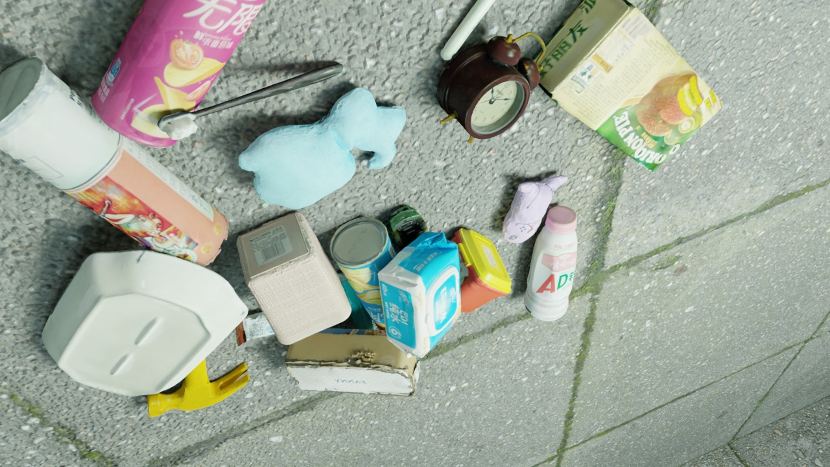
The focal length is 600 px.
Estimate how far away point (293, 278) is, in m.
0.616
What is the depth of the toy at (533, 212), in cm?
77.4
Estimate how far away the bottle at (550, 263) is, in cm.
86.5
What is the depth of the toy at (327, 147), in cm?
58.1
